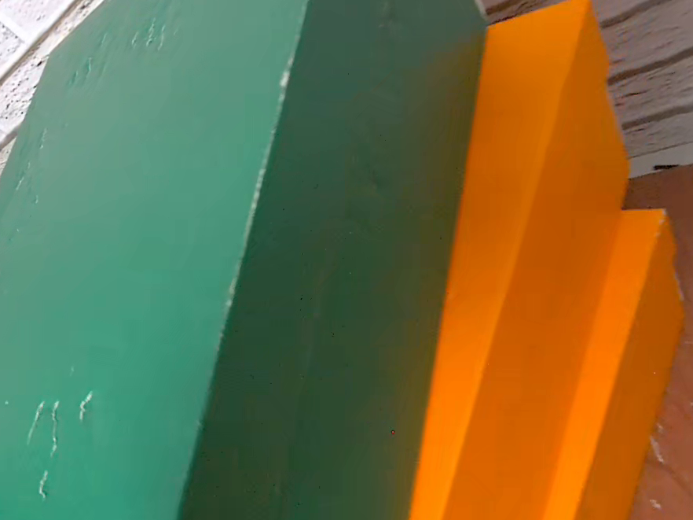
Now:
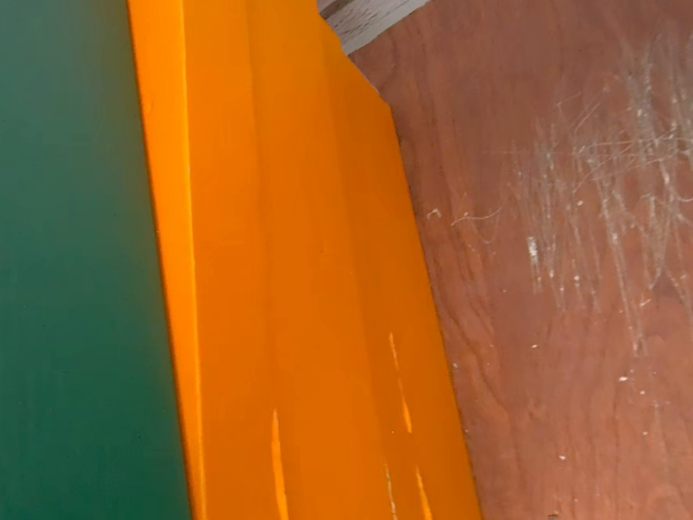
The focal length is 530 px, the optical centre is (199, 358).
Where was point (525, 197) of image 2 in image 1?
out of view
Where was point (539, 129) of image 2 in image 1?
out of view
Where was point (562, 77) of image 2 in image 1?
out of view
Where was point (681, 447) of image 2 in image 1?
out of view
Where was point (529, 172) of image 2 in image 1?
out of view
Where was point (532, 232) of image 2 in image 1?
out of view
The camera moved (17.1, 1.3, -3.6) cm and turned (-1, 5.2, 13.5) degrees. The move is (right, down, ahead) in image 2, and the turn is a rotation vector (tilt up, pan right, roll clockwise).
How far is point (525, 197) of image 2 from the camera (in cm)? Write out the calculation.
In image 1: out of view, so can't triangulate
Depth by eye: about 31.9 cm
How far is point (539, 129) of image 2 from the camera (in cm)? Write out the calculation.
In image 1: out of view, so can't triangulate
Depth by eye: about 32.2 cm
